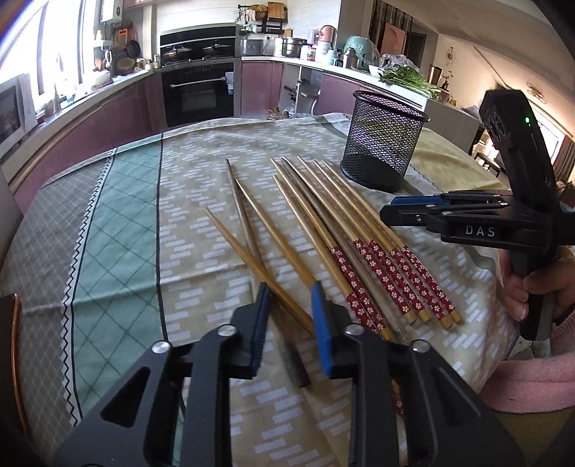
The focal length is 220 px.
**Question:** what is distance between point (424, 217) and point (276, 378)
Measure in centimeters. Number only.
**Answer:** 14.7

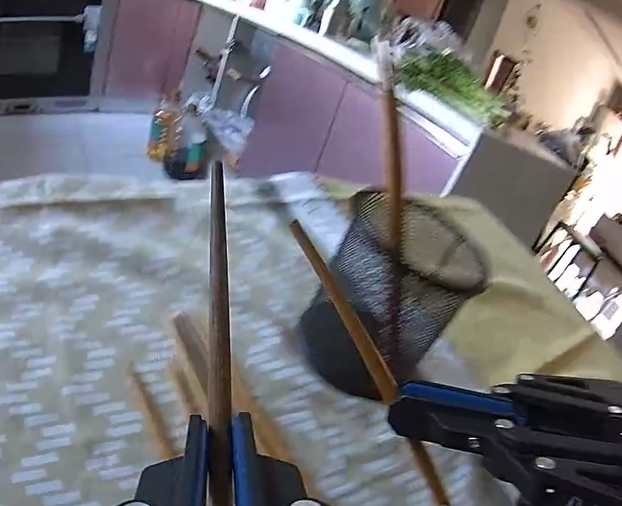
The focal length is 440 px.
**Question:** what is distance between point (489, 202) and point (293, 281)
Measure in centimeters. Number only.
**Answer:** 80.9

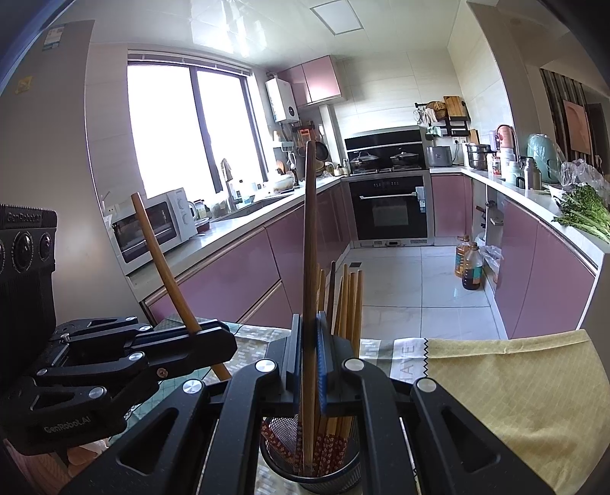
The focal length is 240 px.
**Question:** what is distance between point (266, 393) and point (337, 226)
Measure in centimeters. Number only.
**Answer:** 217.3

